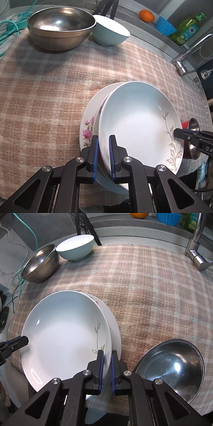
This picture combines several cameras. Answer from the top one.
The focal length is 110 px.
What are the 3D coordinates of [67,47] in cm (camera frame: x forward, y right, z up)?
(18.2, -7.4, 11.5)

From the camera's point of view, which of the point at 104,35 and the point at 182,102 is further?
the point at 182,102

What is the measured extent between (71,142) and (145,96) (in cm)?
14.9

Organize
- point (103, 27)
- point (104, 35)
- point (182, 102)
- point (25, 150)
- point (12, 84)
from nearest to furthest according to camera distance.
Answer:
point (25, 150), point (12, 84), point (103, 27), point (104, 35), point (182, 102)

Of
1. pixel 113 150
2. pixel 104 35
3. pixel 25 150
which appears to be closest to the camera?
pixel 113 150

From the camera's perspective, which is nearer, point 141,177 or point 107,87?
point 141,177

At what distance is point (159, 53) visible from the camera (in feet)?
1.537

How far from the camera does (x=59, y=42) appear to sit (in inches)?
6.22

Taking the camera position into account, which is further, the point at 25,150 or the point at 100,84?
the point at 100,84

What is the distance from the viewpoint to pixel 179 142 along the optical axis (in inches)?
7.03

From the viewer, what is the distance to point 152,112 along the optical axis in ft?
0.659

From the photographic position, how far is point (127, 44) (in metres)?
0.314

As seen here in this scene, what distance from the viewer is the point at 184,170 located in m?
0.237

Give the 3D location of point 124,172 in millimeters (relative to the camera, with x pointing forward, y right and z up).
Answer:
(69, 14, -48)

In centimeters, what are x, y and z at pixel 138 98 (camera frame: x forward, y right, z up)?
(18.9, 5.7, 1.5)

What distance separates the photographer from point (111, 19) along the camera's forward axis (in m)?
0.246

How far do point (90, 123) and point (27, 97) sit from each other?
11.6 centimetres

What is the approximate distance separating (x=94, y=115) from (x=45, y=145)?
0.089m

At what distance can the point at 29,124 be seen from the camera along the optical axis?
13.9 centimetres

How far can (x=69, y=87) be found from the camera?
0.186m

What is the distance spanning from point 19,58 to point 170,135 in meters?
0.349

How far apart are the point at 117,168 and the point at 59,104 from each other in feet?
0.454

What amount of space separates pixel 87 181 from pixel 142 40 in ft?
1.847
